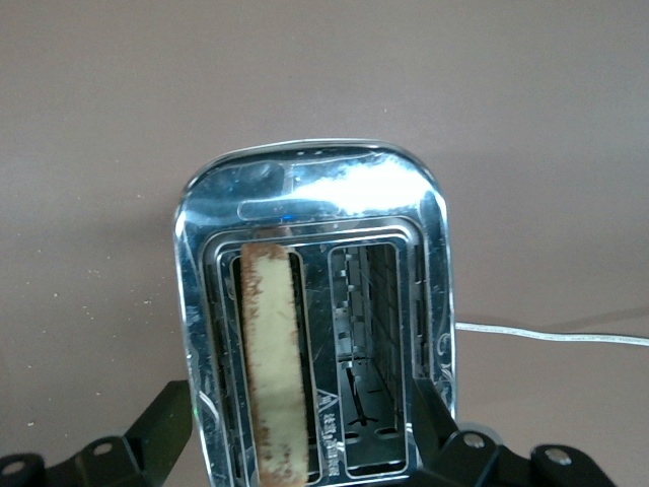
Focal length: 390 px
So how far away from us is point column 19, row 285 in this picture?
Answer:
37.7 cm
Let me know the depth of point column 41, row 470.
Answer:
10.1 cm
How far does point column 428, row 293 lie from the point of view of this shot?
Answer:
21.8 cm
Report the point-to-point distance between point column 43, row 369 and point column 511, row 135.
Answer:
52.9 cm
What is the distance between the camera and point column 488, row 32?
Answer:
37.7 cm
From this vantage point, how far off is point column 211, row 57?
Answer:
36.1 cm
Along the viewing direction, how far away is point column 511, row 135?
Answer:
39.4 cm
